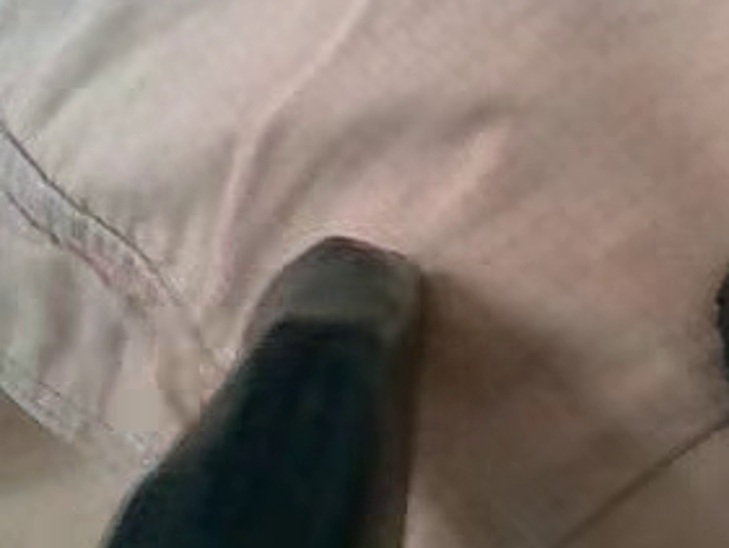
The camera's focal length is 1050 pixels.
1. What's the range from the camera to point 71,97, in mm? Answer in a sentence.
In camera coordinates, point 71,97 has a depth of 133 millimetres.
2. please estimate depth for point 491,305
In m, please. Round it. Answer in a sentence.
The distance between the lens and point 491,305 is 0.11 metres.
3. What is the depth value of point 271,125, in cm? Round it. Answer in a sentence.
The range from the camera to point 271,125 is 12 centimetres.
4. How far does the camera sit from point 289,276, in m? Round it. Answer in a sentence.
The camera is separated from point 289,276 by 0.09 metres.
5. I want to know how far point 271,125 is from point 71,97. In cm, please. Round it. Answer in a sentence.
Point 271,125 and point 71,97 sit about 3 centimetres from each other.
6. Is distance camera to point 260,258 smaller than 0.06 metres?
no
